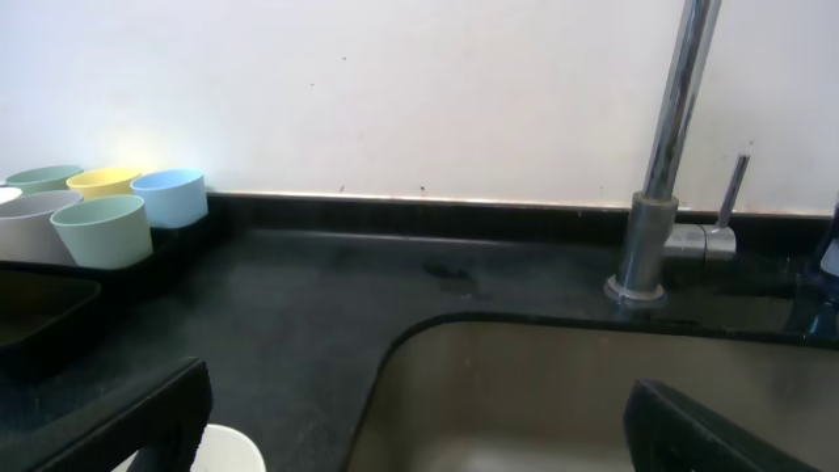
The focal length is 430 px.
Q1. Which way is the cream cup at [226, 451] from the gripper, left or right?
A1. left

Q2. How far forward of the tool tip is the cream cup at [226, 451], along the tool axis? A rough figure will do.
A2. 4 cm

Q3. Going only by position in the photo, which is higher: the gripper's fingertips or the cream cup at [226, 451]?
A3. the gripper's fingertips

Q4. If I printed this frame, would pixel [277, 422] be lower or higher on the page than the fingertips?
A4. lower

